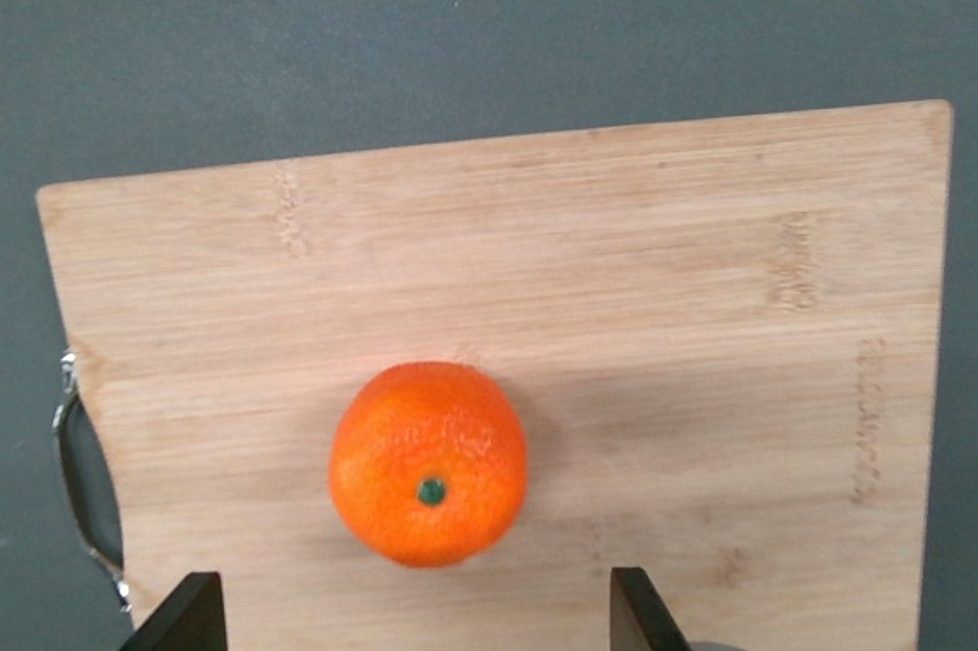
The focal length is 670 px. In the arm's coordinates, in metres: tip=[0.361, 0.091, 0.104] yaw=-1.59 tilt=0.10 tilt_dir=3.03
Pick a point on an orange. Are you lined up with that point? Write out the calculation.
Orange: pixel (428, 463)
Going straight down, the gripper lands at: (430, 532)
Error right in the picture ≈ 0.000 m
Error up in the picture ≈ 0.023 m
Picture right, in the arm's axes = (cos(yaw), sin(yaw)) = (cos(-1.59), sin(-1.59)) = (-0.019, -1.000)
Picture up, in the arm's axes = (-sin(yaw), cos(yaw)) = (1.000, -0.019)
Move = error right × picture right + error up × picture up = 0.000 × (-0.019, -1.000) + 0.023 × (1.000, -0.019) = (0.023, 0.000) m
Target = tip + move = (0.361, 0.091) + (0.023, 0.000) = (0.384, 0.091) m
Length of the move = √(0.023² + 0.000²) = 0.023 m
Lined up (within 0.02 m)? 0.023 ≥ 0.02, so no
